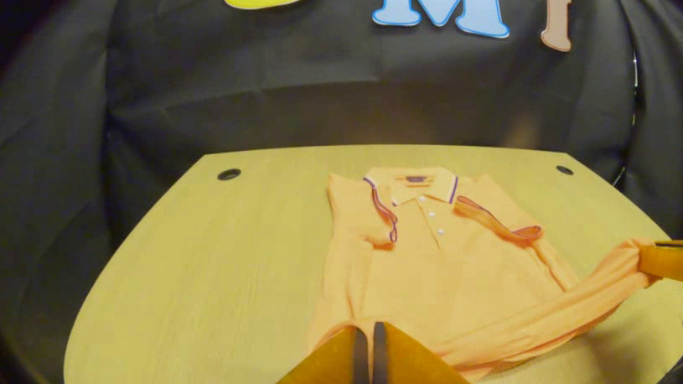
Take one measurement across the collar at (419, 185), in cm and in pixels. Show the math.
Actual size ≈ 15.5 cm
Opposite edges: (374, 187), (456, 185)
Size in pixels = √((456 − 374)² + (187 − 185)²) = 82 px
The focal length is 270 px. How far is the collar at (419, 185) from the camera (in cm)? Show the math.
Depth = focal length × actual size / size in pixels = 270 × 15.5 / 82 = 51.0 cm
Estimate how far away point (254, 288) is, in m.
0.294
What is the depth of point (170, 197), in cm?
48.3
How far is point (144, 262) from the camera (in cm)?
31.0
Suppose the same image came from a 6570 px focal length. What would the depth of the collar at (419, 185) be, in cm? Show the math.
Depth = focal length × actual size / size in pixels = 6570 × 15.5 / 82 = 1241.9 cm
